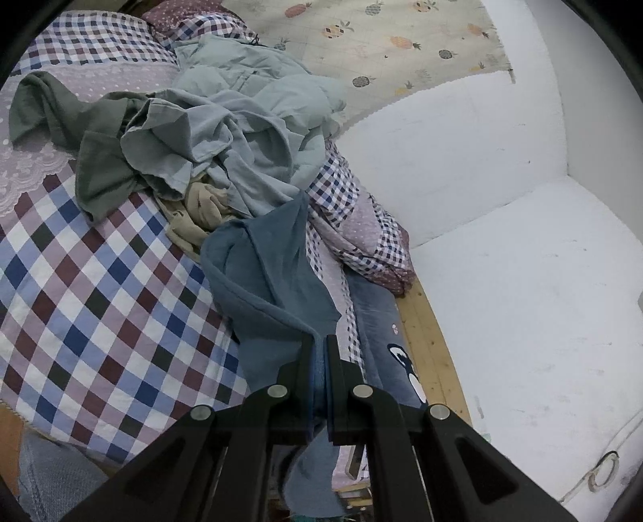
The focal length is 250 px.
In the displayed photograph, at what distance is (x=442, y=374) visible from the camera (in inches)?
42.10

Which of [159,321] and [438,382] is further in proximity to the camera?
[438,382]

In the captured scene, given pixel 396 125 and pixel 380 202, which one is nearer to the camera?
pixel 396 125

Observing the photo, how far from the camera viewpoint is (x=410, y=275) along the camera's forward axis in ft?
4.440

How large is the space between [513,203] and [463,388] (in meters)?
1.552

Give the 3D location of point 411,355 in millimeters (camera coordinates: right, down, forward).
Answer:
(514, 413, 1225)

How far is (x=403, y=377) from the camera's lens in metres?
0.897

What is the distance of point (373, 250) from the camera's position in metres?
1.185

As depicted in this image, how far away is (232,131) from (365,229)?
0.841 meters

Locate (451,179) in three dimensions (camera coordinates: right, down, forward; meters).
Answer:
(0.924, -0.679, 1.411)

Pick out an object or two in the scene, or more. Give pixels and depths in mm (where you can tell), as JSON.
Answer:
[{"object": "blue garment", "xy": [273, 281], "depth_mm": 470}, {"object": "pineapple-print cloth", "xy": [382, 43]}, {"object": "bed", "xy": [100, 281]}]

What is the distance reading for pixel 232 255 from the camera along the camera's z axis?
41.0 cm

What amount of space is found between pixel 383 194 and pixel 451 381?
1.178 meters

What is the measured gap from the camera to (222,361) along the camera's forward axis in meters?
0.312

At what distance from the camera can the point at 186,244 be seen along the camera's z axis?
1.068 feet

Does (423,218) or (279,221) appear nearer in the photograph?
(279,221)

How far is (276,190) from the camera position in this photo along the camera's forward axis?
1.508ft

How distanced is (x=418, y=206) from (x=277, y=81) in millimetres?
1293
